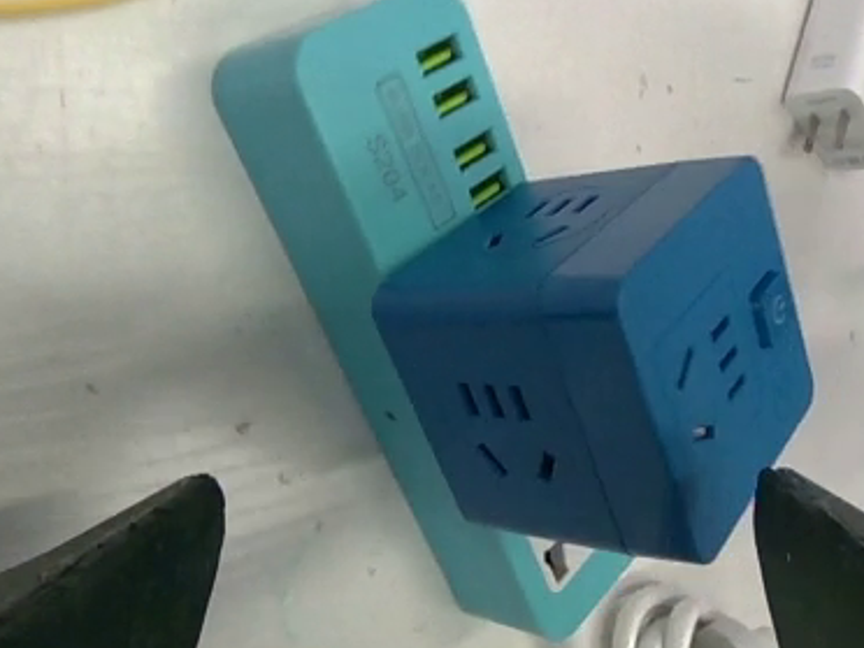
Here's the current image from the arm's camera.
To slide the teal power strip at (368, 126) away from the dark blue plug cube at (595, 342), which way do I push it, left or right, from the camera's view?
Left
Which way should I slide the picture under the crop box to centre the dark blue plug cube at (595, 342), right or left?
Left
